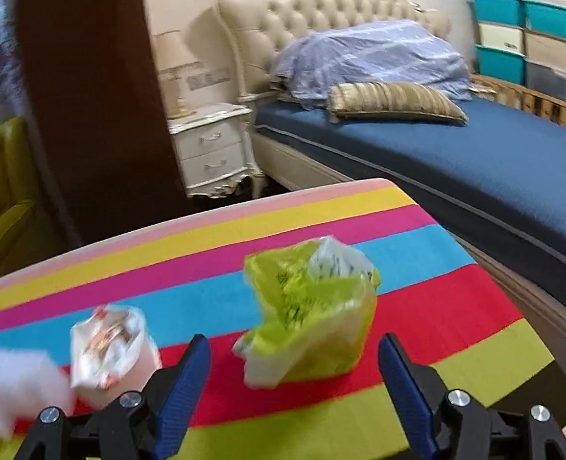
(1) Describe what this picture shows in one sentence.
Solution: A crumpled yellow-green bag or wrapper sits on a colourful striped surface between two dark gripper fingers, with a bed and a white nightstand in the background.
(2) Is pixel (433, 201) or the green bag seen at (311, 319) the nearer one?
Solution: The green bag seen at (311, 319).
(3) Please give distance of pixel (433, 201) from the green bag seen at (311, 319). Measure in cm. Round it.
Solution: Best guess: 79 centimetres.
(4) From the camera's point of view, how much farther is pixel (490, 248) than pixel (217, 276) in cm? Round it.
Solution: Around 38 centimetres, I think.
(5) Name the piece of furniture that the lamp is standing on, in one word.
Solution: Nightstand
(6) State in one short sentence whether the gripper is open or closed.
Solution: The gripper is open.
